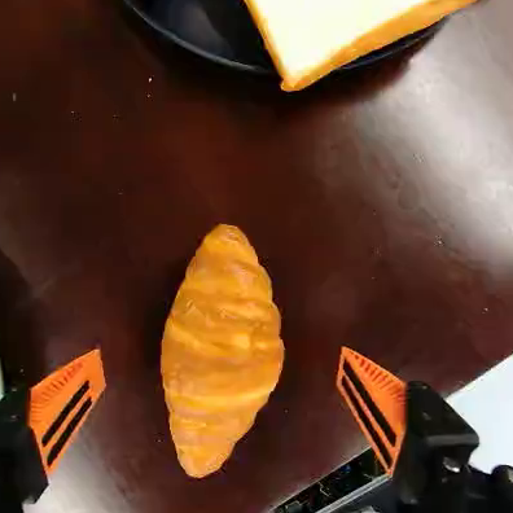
What's the real length of the croissant at (x=222, y=358), longest dimension? In meters, please. Format: JSON
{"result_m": 0.135}
How wide must the gripper open to fit around the croissant at (x=222, y=358)? In meters, please. Format: JSON
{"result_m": 0.065}
Please tell me the depth of the croissant at (x=222, y=358) as seen from the camera. In meters, please. Format: JSON
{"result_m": 0.151}
For this image, determine the depth of the bread slice at (x=323, y=17). In meters, please. Format: JSON
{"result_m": 0.147}
